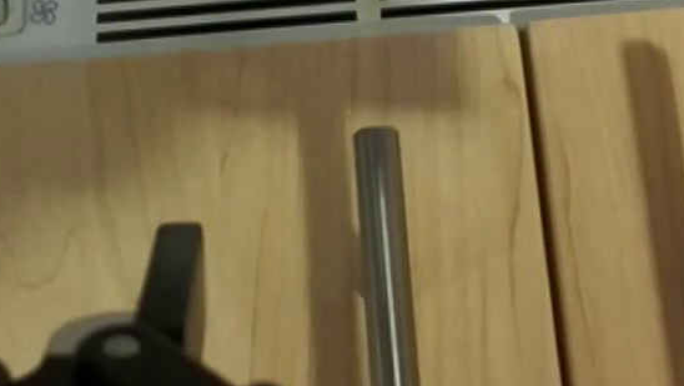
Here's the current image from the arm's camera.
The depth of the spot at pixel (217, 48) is 27.0 cm.
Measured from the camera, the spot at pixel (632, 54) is 26.1 cm away.
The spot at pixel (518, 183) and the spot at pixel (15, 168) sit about 14.3 cm from each other.
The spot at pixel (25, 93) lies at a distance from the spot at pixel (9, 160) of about 2.1 cm.
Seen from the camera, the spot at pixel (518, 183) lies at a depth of 25.3 cm.
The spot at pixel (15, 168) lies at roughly 26.0 cm from the camera.
